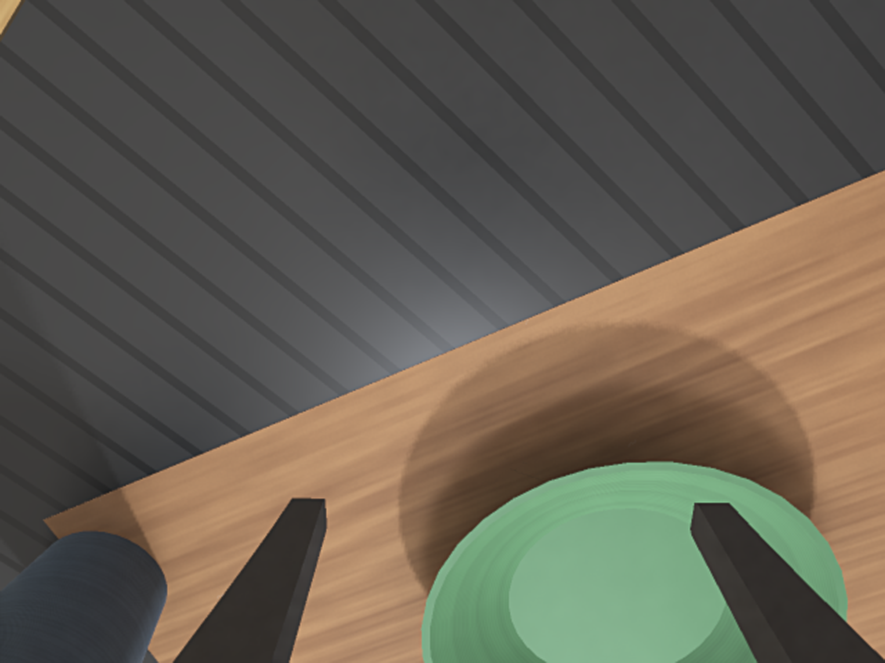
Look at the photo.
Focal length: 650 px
Input: Across and up/down, how far is the plate seen at (610,572) from where the TCP is pointing?
Output: Right by 5.0 centimeters and down by 9.8 centimeters.
Input: Pick whichever of the point at (728,207) and the point at (545,497) is closer to the fingertips.
Output: The point at (545,497).
Input: How much farther forward along the approach axis is the plate seen at (610,572) than the fingertips?
Output: 9.7 centimeters.
Input: By how much should the gripper move forward to bring its tips level with the point at (29,419)?
Output: 10.1 centimeters.
Input: The point at (29,419): left or right of the hand?
Output: Left.
